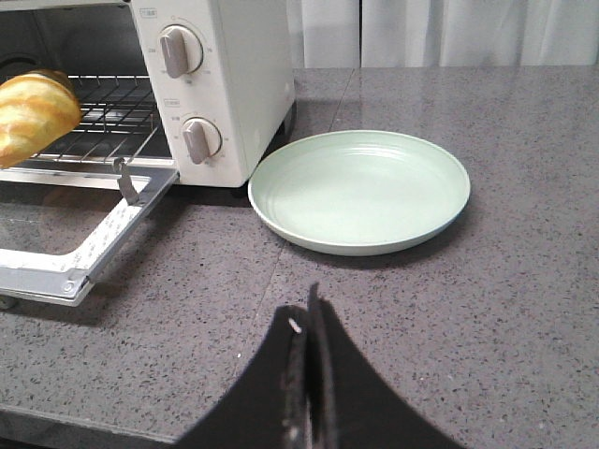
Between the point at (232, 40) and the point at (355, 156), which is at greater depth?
the point at (355, 156)

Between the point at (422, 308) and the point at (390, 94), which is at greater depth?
the point at (390, 94)

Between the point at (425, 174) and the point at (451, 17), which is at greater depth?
the point at (451, 17)

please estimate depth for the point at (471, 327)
approx. 30.6 centimetres

